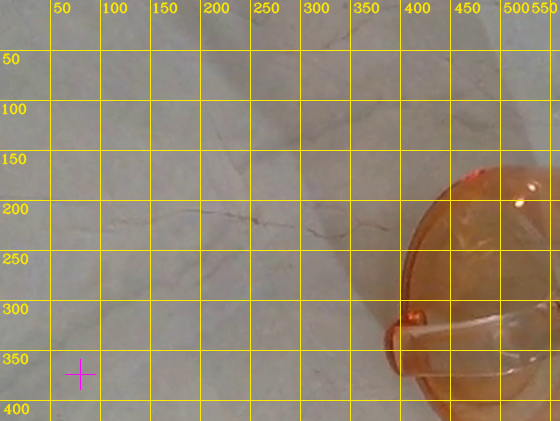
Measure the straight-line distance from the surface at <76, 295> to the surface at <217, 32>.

9.7 cm

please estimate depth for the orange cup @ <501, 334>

18.6 cm

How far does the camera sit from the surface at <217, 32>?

24.0 cm

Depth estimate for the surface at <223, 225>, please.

22.9 cm

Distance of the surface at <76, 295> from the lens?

20.3 cm

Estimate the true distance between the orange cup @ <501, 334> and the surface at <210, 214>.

9.4 cm

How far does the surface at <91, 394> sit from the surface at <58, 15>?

11.0 cm

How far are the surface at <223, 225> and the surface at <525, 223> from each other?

9.2 cm

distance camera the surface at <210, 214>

22.7 cm

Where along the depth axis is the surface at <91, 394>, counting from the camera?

20.1 cm

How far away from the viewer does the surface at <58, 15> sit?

21.4 cm

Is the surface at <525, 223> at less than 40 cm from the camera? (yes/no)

yes

